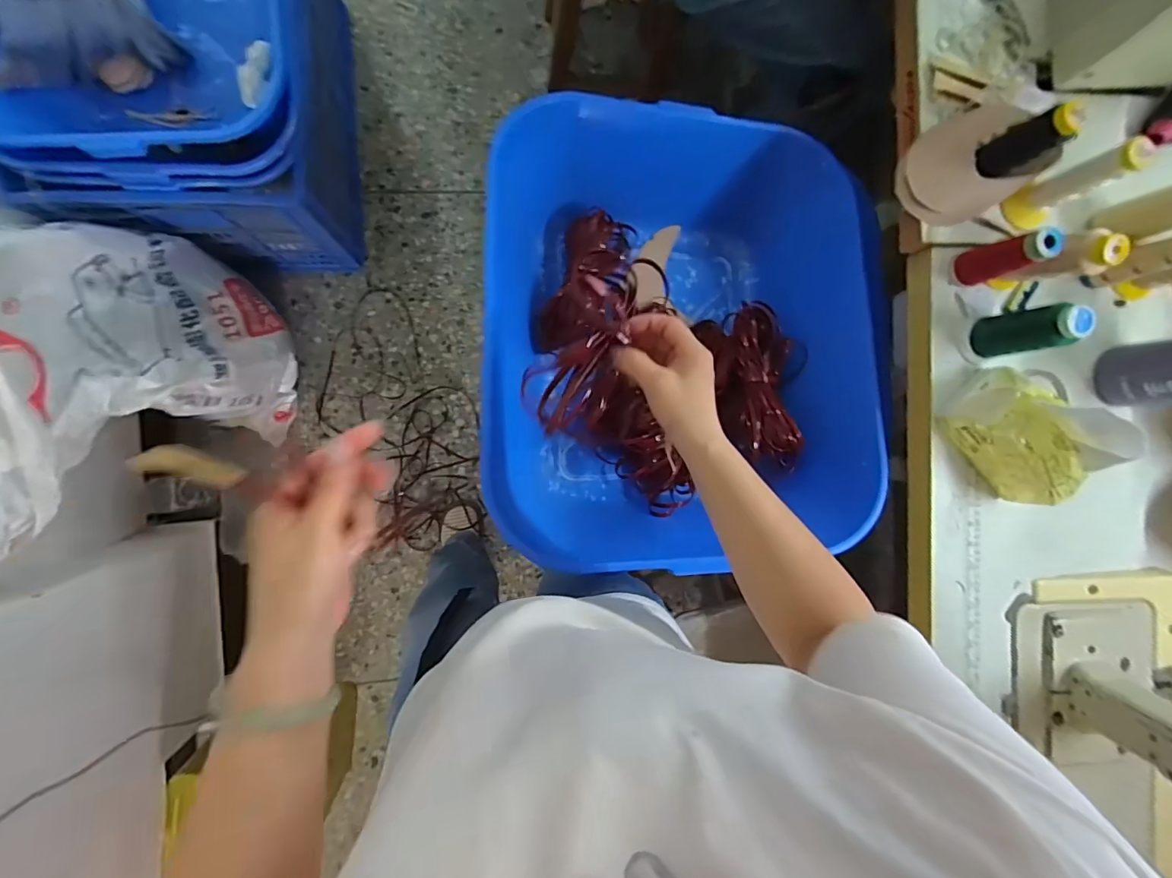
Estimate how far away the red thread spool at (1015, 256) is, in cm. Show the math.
Edges: (951, 273), (1064, 241)
True span ≈ 12.9 cm
Span in the image = √((1064 − 951)² + (273 − 241)²) = 117 px
Focal length ≈ 510 px
Distance = focal length × true span ÷ span in the image = 510 × 12.9 ÷ 117 = 56.2 cm
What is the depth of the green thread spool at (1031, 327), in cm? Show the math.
Edges: (968, 341), (1096, 318)
True span ≈ 14.5 cm
Span in the image = √((1096 − 968)² + (341 − 318)²) = 130 px
Distance = focal length × true span ÷ span in the image = 510 × 14.5 ÷ 130 = 56.9 cm
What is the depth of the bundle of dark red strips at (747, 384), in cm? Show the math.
Edges: (739, 308), (789, 468)
True span ≈ 24.3 cm
Span in the image = √((789 − 739)² + (468 − 308)²) = 168 px
Distance = focal length × true span ÷ span in the image = 510 × 24.3 ÷ 168 = 73.8 cm
